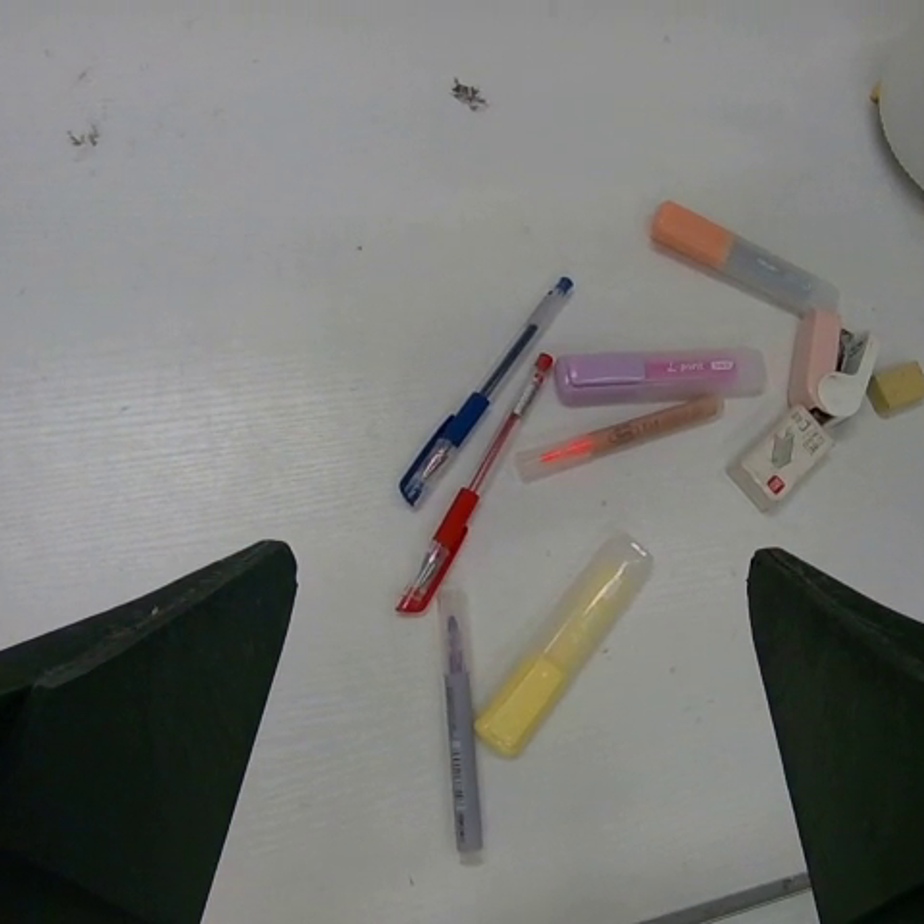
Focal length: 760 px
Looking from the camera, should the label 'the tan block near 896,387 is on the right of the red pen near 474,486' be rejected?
No.
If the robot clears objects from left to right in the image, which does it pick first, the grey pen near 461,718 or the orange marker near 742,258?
The grey pen.
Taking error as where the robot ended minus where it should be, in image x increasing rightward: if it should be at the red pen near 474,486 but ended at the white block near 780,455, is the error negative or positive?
Positive.
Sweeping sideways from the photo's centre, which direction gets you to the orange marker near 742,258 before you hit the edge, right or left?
Right.
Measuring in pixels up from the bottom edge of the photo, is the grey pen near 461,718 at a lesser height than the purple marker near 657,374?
Yes.
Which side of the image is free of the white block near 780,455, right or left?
Left.
